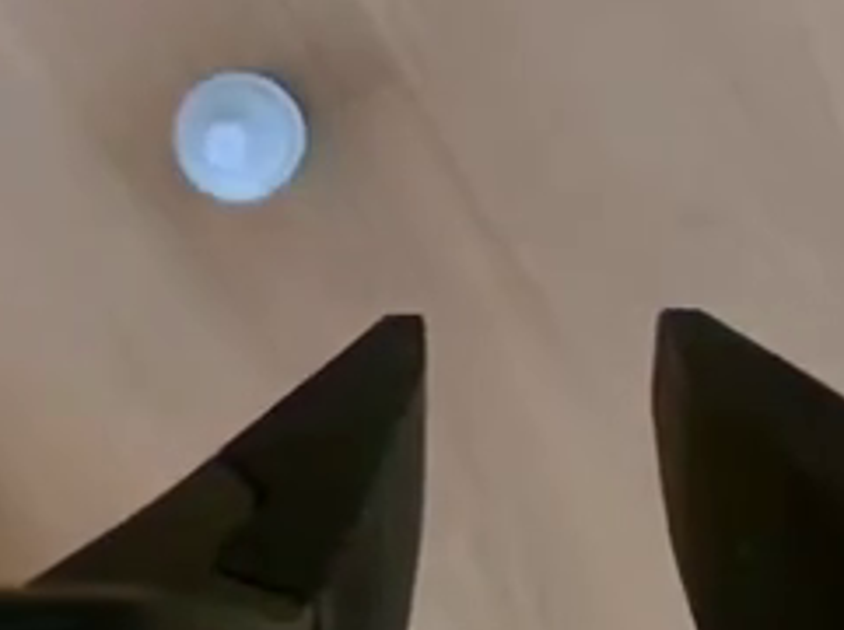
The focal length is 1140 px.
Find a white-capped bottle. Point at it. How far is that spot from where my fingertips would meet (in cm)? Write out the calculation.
Where the fingertips would meet: at (553, 361), depth ≈ 11.0 cm
White-capped bottle: at (236, 134), depth ≈ 15.0 cm
Forward = object depth - fingertip depth = 15.0 - 11.0 = 4.0 cm
Right of the fingertips ≈ -3.8 cm
Down from the fingertips ≈ -2.3 cm
Distance = sqrt(forward^2 + right^2 + down^2) = sqrt(4.0^2 + (-3.8)^2 + (-2.3)^2) = 6.0 cm
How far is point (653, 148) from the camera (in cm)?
19.6
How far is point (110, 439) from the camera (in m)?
0.190
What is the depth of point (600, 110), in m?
0.195
